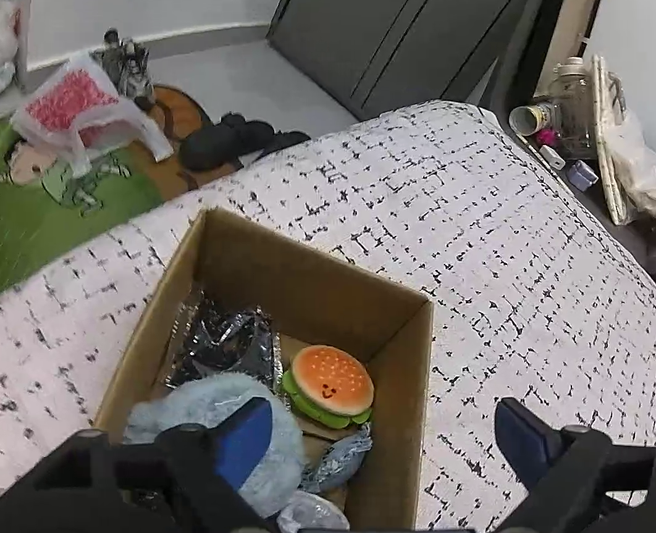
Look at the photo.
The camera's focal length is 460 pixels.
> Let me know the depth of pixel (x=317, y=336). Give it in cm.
32.1 cm
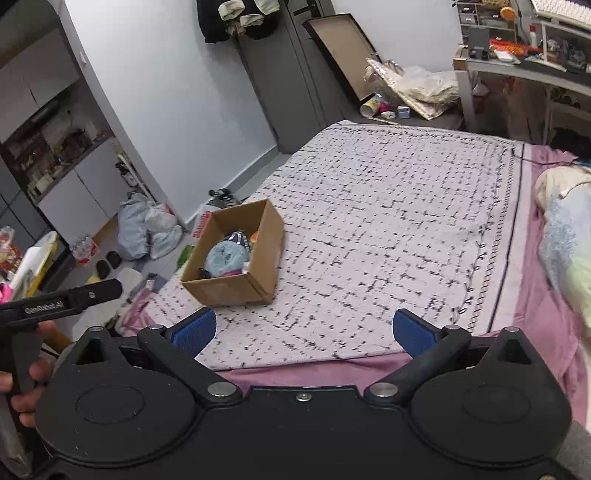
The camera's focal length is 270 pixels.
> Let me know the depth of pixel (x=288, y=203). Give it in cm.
68.9 cm
